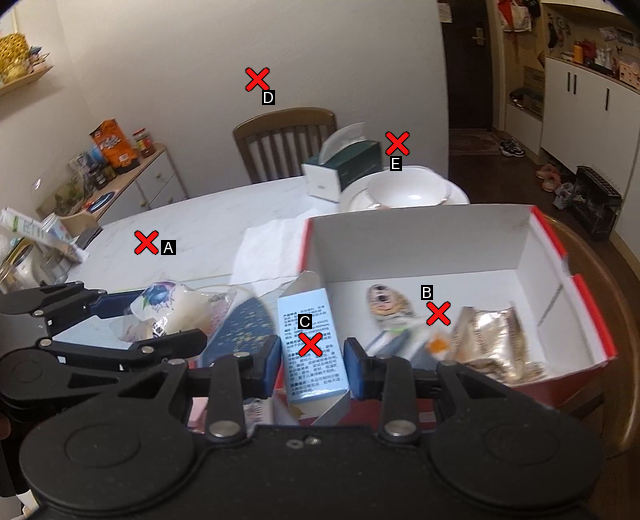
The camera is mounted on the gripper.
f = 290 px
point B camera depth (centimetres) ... 33
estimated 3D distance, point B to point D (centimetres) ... 113
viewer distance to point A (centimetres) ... 61
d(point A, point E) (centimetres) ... 108
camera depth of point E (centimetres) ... 120
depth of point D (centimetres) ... 100
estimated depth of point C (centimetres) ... 14
